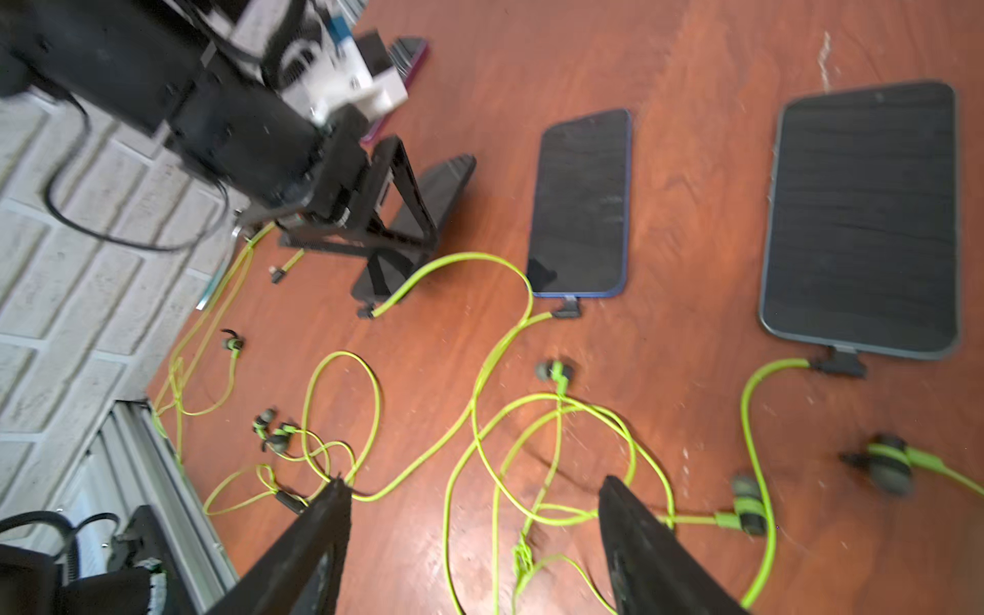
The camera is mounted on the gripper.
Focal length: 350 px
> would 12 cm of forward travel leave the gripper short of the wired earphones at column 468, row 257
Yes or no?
yes
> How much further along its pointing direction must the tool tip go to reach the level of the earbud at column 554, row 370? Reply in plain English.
Along the tool axis, the earbud at column 554, row 370 sits beyond the tool tip by 11.8 cm.
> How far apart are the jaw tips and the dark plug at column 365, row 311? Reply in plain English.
Distance from the fingertips to the dark plug at column 365, row 311: 23.2 cm.
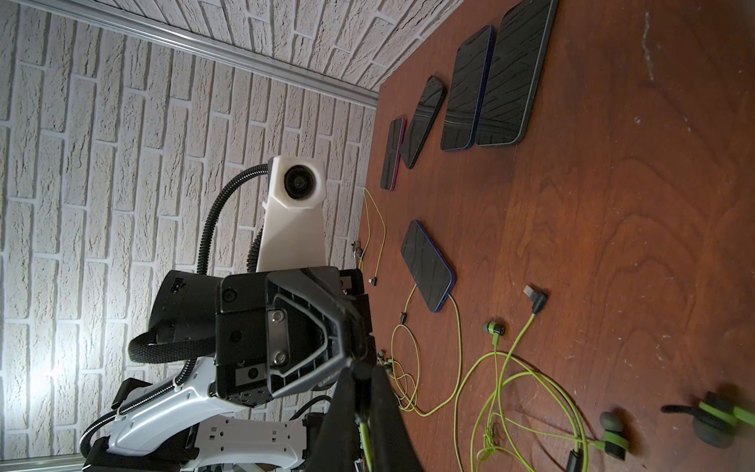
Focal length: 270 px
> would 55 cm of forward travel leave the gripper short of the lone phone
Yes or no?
no
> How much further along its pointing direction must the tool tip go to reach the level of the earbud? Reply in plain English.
Along the tool axis, the earbud sits beyond the tool tip by 14.4 cm.
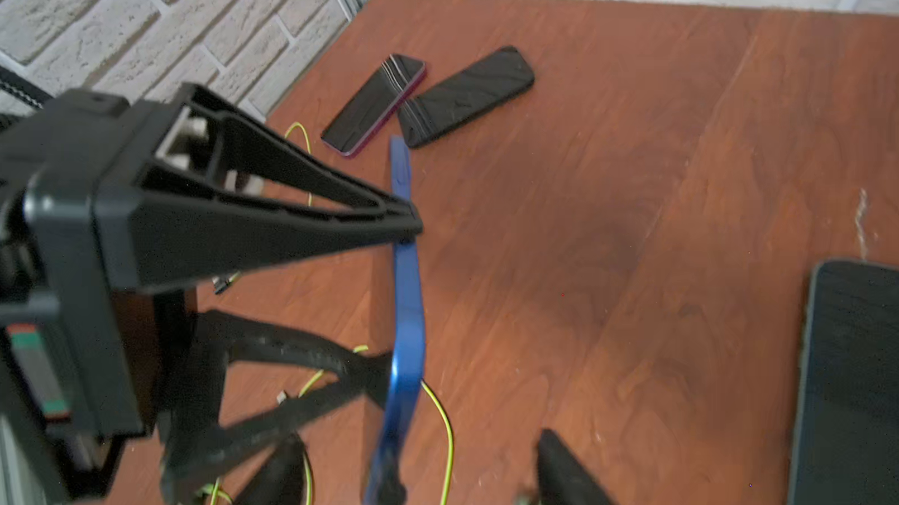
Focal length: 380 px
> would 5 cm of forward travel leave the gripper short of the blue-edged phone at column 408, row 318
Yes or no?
no
